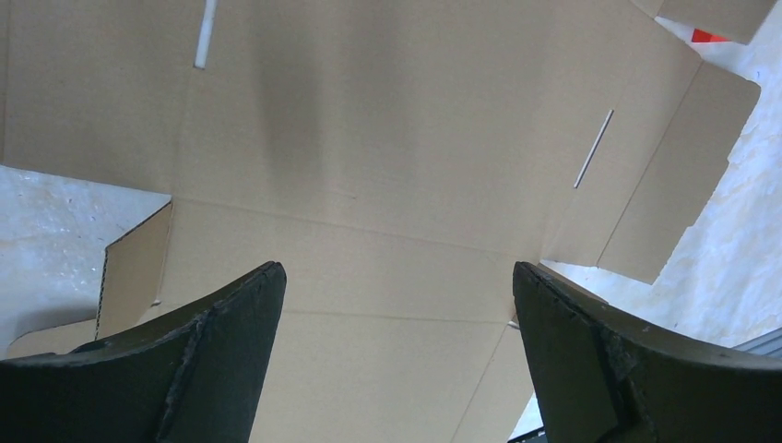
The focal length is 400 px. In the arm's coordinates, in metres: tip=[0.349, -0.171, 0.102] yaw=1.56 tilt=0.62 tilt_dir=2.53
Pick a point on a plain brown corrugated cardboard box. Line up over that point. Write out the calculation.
Plain brown corrugated cardboard box: pixel (367, 148)
Going straight down, the gripper lands at: (339, 203)
Gap right in the picture ≈ 0.017 m
Gap up in the picture ≈ 0.031 m
Picture right, in the arm's axes = (cos(yaw), sin(yaw)) = (cos(1.56), sin(1.56)) = (0.011, 1.000)
Picture up, in the arm's axes = (-sin(yaw), cos(yaw)) = (-1.000, 0.011)
Move = gap right * picture right + gap up * picture up = 0.017 * (0.011, 1.000) + 0.031 * (-1.000, 0.011) = (-0.031, 0.017) m
Target = tip + move = (0.349, -0.171) + (-0.031, 0.017) = (0.318, -0.154) m
Distance to move = sqrt((-0.031)^2 + 0.017^2) = 0.035 m
Lined up already (within 0.02 m)? 0.035 >= 0.02, so no
